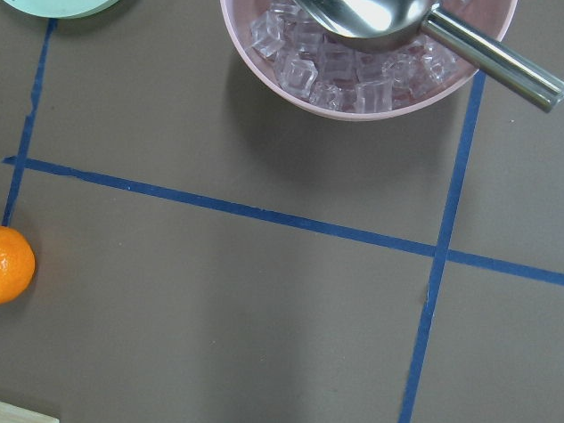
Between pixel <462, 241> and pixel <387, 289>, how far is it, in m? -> 0.077
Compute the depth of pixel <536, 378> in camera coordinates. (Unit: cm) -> 34.9
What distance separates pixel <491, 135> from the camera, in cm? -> 35.6
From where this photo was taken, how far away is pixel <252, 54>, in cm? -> 31.0
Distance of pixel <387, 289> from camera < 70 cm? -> Yes.
